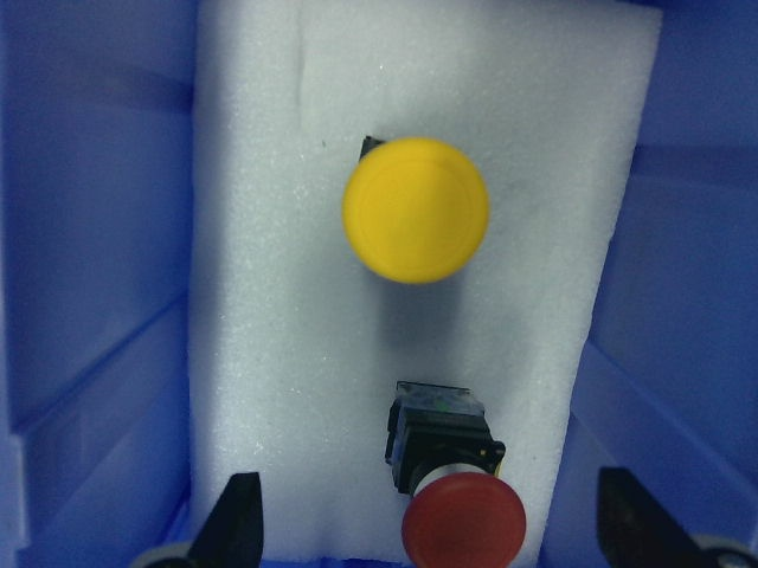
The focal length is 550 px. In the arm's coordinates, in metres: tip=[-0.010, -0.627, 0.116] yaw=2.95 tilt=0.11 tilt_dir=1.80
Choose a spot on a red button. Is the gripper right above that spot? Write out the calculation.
Red button: at (467, 520)
Going straight down, the gripper lands at: (411, 419)
Gap right in the image ≈ 0.013 m
Gap up in the image ≈ -0.015 m
Image right, in the arm's axes = (cos(yaw), sin(yaw)) = (cos(2.95), sin(2.95)) = (-0.982, 0.190)
Image up, in the arm's axes = (-sin(yaw), cos(yaw)) = (-0.190, -0.982)
Move = gap right * image right + gap up * image up = 0.013 * (-0.982, 0.190) + (-0.015) * (-0.190, -0.982) = (-0.010, 0.017) m
Target = tip + move = (-0.010, -0.627) + (-0.010, 0.017) = (-0.020, -0.610) m
Length of the move = sqrt((-0.010)^2 + 0.017^2) = 0.01972 m
Lined up (within 0.02 m)? 0.01972 < 0.02, so yes
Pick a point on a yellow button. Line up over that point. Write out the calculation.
Yellow button: at (415, 204)
Going straight down, the gripper lands at: (411, 419)
Gap right in the image ≈ -0.001 m
Gap up in the image ≈ 0.081 m
Image right, in the arm's axes = (cos(yaw), sin(yaw)) = (cos(2.95), sin(2.95)) = (-0.982, 0.190)
Image up, in the arm's axes = (-sin(yaw), cos(yaw)) = (-0.190, -0.982)
Move = gap right * image right + gap up * image up = -0.001 * (-0.982, 0.190) + 0.081 * (-0.190, -0.982) = (-0.014, -0.080) m
Target = tip + move = (-0.010, -0.627) + (-0.014, -0.080) = (-0.024, -0.707) m
Length of the move = sqrt((-0.014)^2 + (-0.080)^2) = 0.081 m
Lined up to begin with (within 0.02 m)? 0.081 >= 0.02, so no
